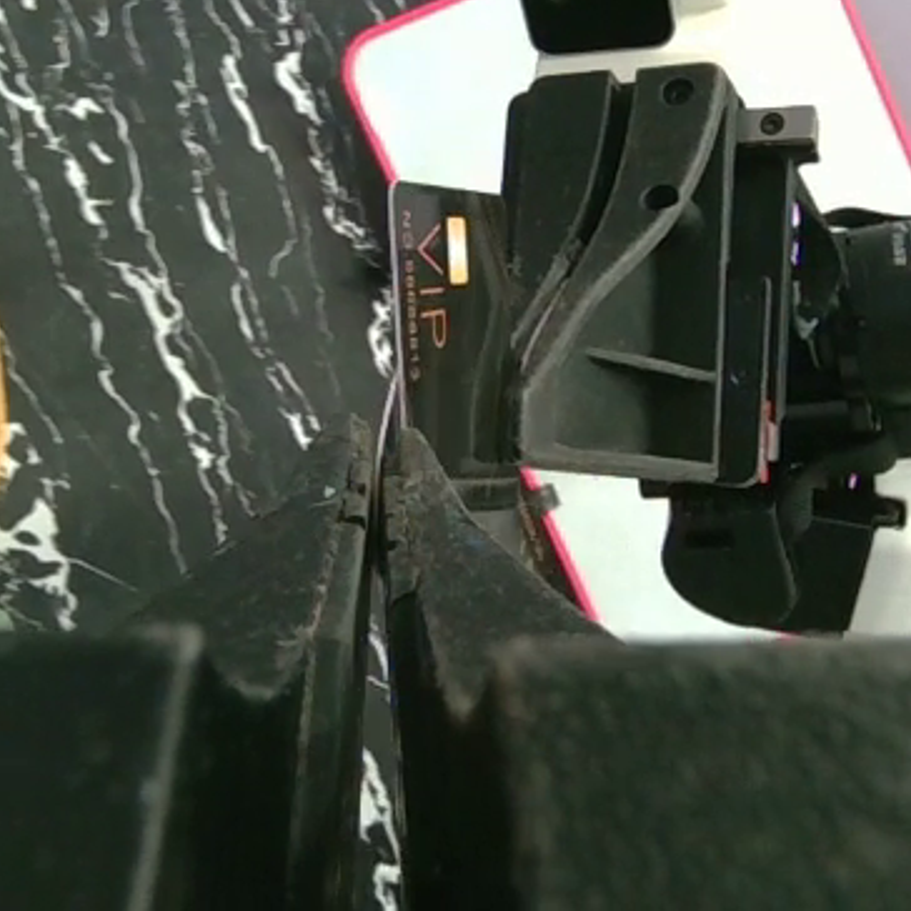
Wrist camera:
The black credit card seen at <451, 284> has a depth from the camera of 18.3 cm.
